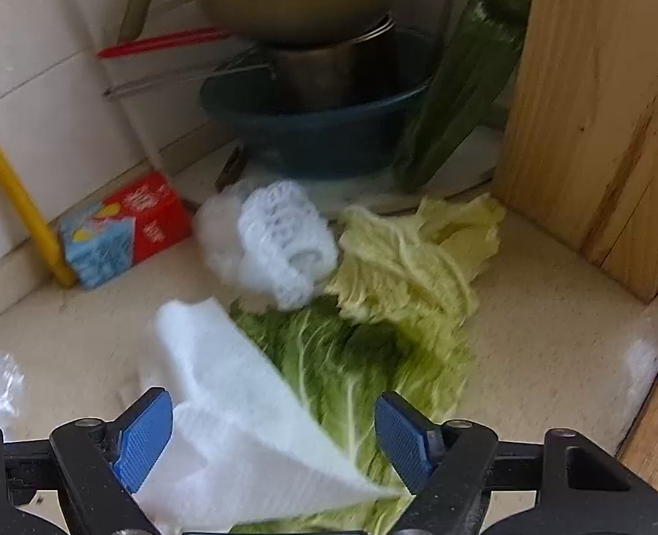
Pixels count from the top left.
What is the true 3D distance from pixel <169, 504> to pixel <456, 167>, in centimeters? About 32 cm, straight-line.
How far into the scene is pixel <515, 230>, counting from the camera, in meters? Roughly 0.34 m.
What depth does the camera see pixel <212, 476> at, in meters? The depth is 0.19 m.
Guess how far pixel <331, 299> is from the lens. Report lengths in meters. That's 0.31 m.
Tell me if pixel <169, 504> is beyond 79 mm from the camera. yep
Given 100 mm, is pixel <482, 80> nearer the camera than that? nope
